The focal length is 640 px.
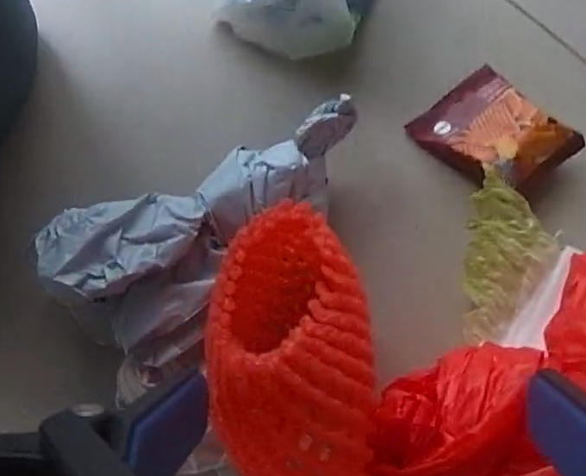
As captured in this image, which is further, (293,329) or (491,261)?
(491,261)

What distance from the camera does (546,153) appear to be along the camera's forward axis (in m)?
0.258

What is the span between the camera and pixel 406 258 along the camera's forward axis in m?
0.263

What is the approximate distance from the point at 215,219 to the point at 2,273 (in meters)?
0.115

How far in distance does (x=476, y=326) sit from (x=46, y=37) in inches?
9.81

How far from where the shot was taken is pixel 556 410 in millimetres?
113

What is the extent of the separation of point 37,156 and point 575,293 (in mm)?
236

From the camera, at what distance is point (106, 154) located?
28.2cm

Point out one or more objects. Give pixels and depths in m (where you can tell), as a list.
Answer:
- crumpled grey bag (164, 247): 0.216 m
- orange foam net sleeve (293, 333)
- brown snack packet (495, 130): 0.261 m

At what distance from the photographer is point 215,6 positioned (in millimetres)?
289

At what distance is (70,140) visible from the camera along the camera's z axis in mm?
285

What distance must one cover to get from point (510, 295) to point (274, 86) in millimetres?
139

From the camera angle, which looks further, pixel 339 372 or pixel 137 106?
pixel 137 106

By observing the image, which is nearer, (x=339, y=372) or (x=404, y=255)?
(x=339, y=372)

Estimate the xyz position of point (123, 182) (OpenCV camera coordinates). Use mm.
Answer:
(-75, -24, 278)

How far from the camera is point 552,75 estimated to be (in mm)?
289

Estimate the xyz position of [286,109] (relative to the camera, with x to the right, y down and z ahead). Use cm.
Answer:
(-0.4, -5.7, 28.6)

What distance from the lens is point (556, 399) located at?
0.113 metres
